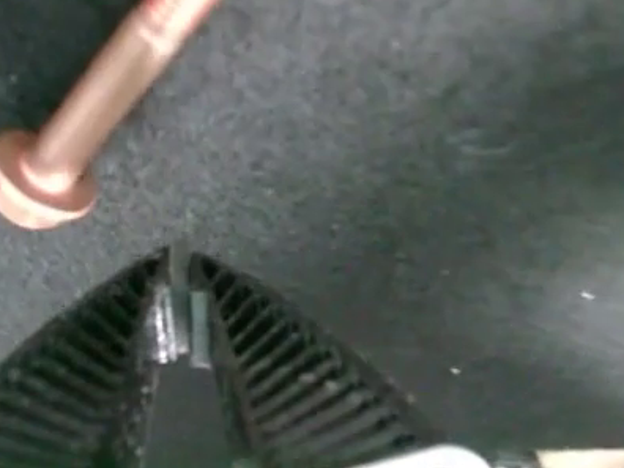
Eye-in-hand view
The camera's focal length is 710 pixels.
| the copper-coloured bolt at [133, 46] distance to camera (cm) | 11 |
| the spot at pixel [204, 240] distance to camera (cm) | 15 |
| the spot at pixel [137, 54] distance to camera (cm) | 11 |
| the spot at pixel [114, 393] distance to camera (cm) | 10 |
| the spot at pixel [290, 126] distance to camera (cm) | 13 |
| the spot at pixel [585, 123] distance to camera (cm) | 12 |
